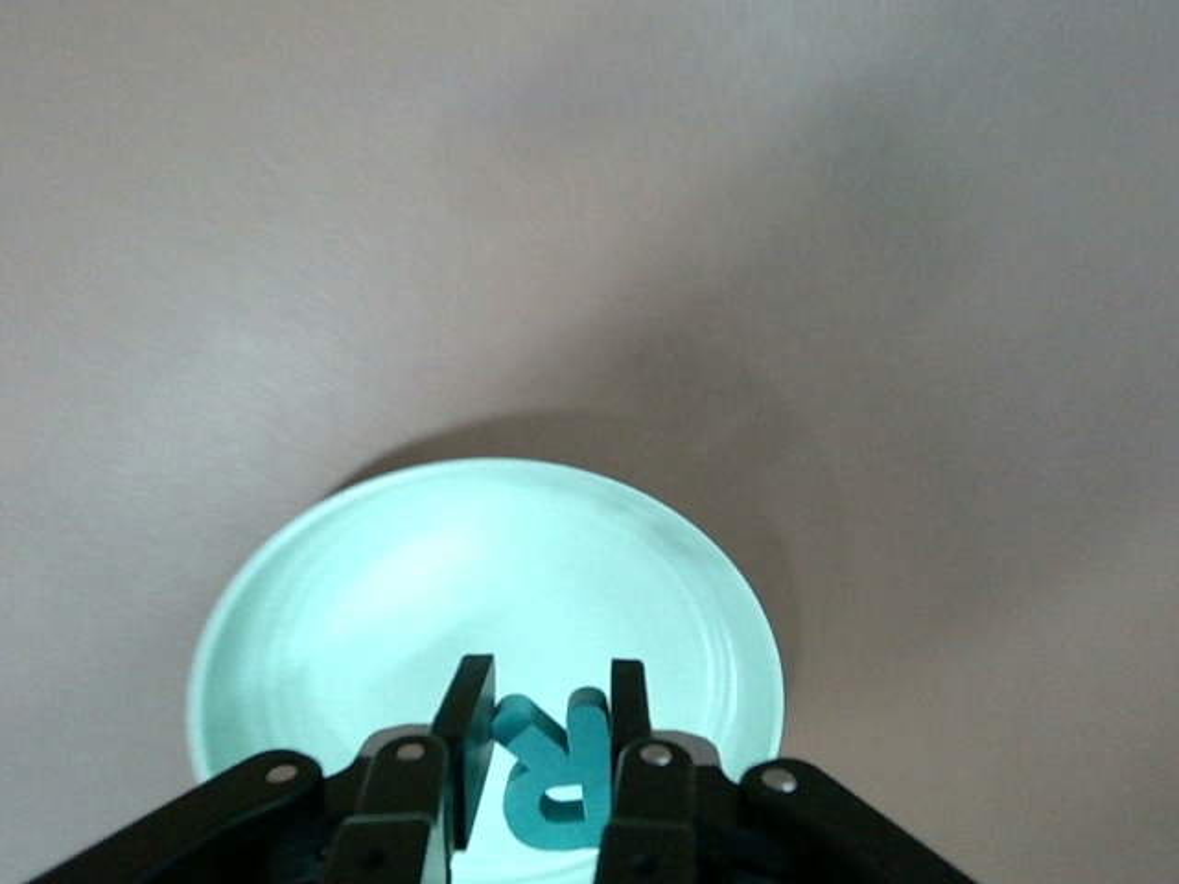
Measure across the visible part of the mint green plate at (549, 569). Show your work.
True span ≈ 17.9 cm
Opposite edges: (210, 619), (765, 617)
Span in the image = sqrt((765 - 210)^2 + (619 - 617)^2) = 555 px
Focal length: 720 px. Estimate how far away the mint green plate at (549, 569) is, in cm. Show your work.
Distance from the camera = focal length * true span / span in the image = 720 * 17.9 / 555 = 23.2 cm
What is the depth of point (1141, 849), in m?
0.322
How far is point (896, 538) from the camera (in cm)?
26.6
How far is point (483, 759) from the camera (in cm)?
14.7
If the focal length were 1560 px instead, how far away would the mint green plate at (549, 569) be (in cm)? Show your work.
Distance from the camera = focal length * true span / span in the image = 1560 * 17.9 / 555 = 50.3 cm
